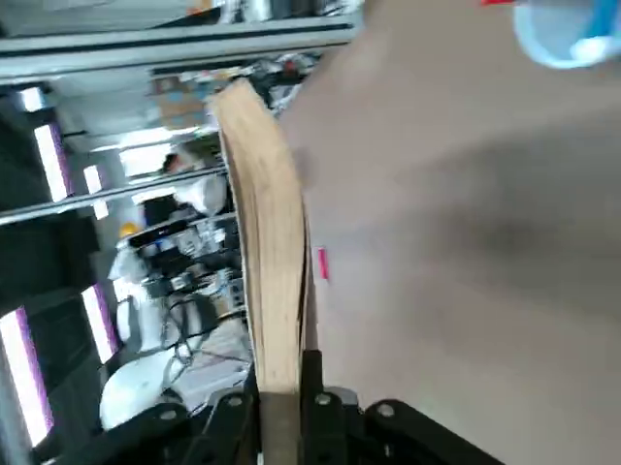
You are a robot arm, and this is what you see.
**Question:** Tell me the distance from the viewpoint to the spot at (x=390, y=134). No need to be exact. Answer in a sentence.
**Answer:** Looking through the camera, the spot at (x=390, y=134) is about 61 cm away.

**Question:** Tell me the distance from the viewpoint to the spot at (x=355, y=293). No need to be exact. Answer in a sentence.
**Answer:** Looking through the camera, the spot at (x=355, y=293) is about 91 cm away.

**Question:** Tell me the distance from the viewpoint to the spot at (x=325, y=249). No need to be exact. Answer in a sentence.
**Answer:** Looking through the camera, the spot at (x=325, y=249) is about 103 cm away.

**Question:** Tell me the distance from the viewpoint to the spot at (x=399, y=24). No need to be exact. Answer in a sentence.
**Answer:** Looking through the camera, the spot at (x=399, y=24) is about 53 cm away.

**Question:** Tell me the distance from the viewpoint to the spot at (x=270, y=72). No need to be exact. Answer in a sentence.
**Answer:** Looking through the camera, the spot at (x=270, y=72) is about 103 cm away.

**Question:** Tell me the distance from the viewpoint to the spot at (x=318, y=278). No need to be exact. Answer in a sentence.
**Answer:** Looking through the camera, the spot at (x=318, y=278) is about 115 cm away.

